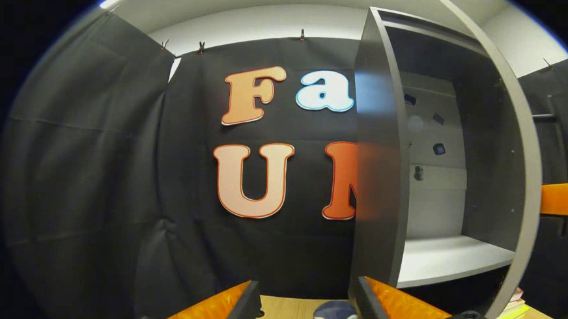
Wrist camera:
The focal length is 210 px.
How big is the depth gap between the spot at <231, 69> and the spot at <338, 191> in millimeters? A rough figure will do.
228 mm.
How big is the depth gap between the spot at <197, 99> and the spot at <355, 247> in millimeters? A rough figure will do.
368 mm.
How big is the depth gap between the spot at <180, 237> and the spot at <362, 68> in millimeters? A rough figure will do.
257 mm.
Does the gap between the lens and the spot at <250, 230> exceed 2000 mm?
No.
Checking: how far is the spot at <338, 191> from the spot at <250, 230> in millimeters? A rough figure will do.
375 mm.
